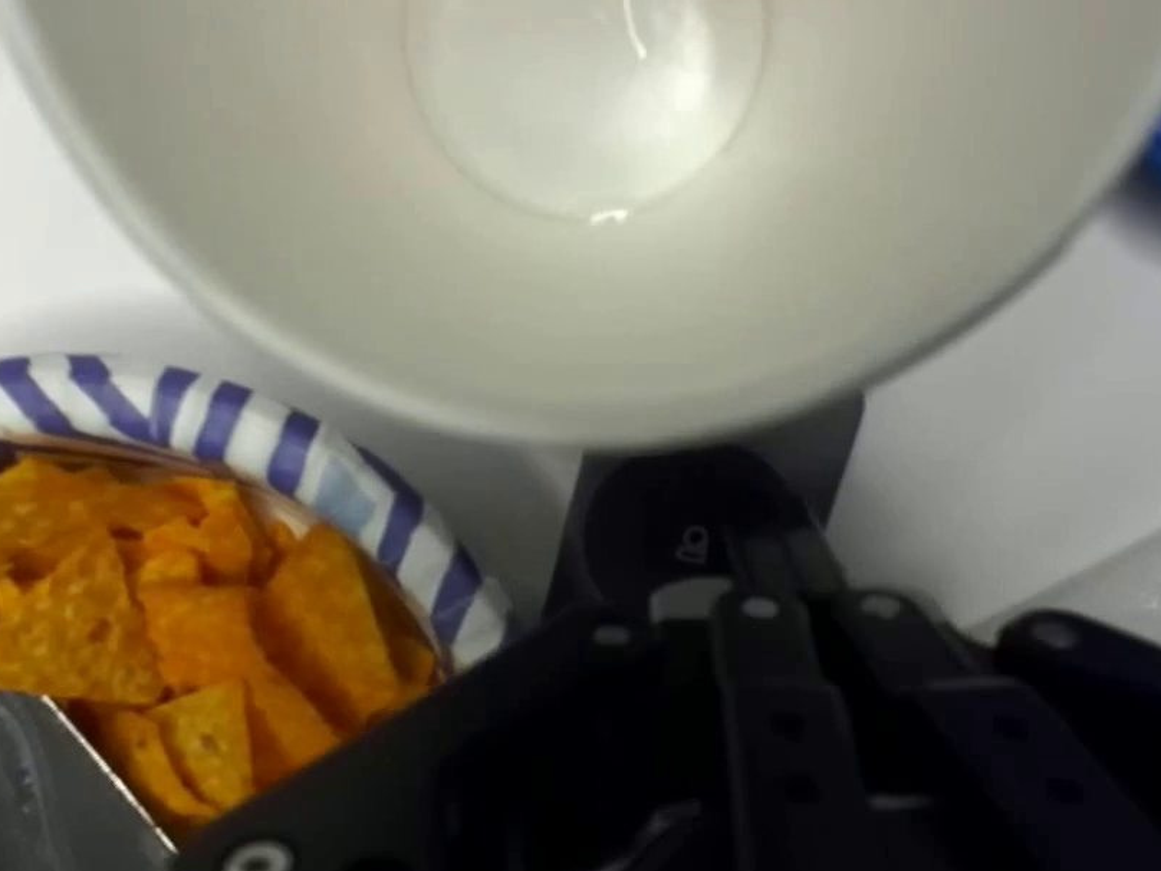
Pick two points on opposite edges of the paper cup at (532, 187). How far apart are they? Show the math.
Real size: about 7.3 cm
Opposite edges: (91, 187), (1108, 187)
Apparent size = 1108 - 91 = 1017 px
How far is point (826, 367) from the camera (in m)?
0.08
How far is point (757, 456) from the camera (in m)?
0.19
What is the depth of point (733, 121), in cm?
17.7
